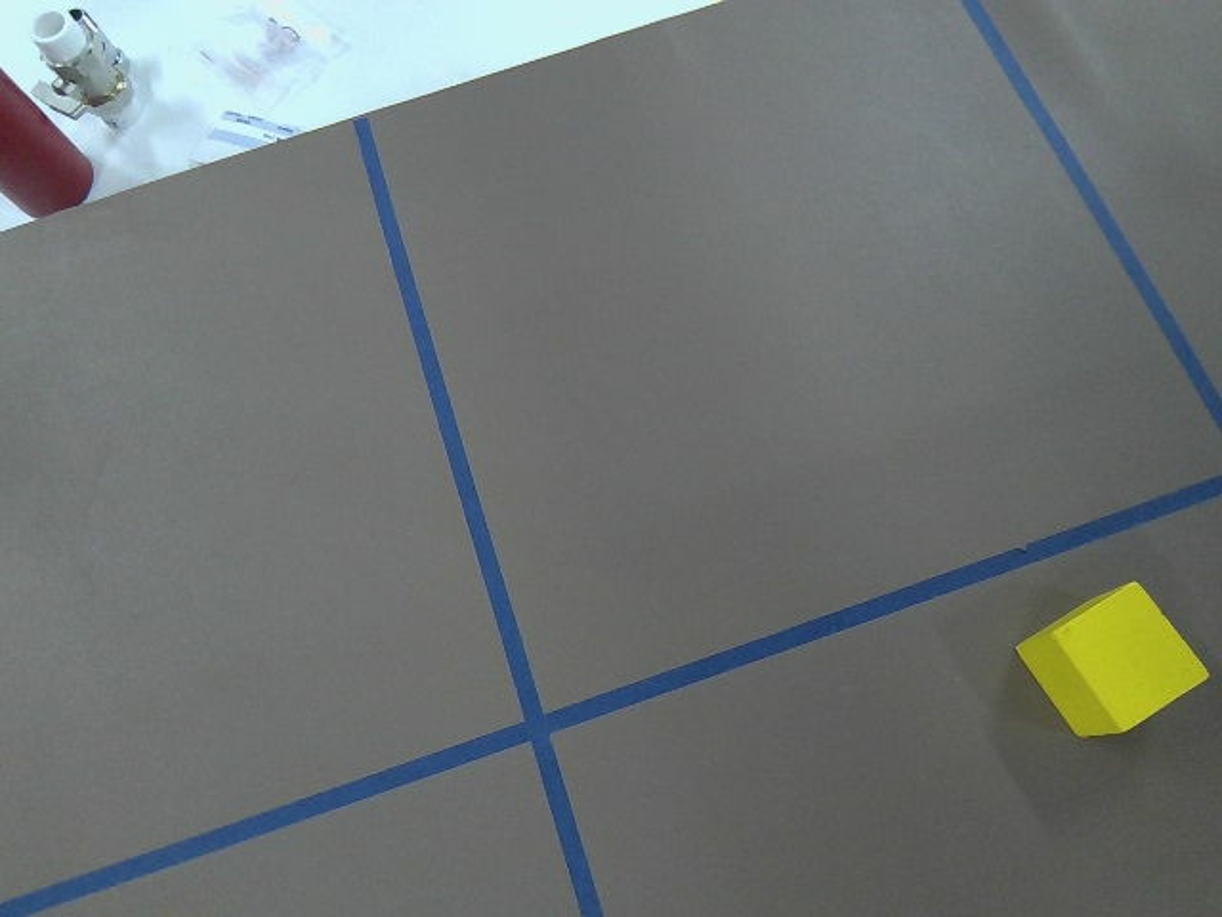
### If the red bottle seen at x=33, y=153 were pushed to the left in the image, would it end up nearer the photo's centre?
no

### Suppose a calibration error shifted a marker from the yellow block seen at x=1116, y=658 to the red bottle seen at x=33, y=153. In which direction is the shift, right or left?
left

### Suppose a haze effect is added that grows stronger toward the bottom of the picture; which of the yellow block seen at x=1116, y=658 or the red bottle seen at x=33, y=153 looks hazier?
the yellow block

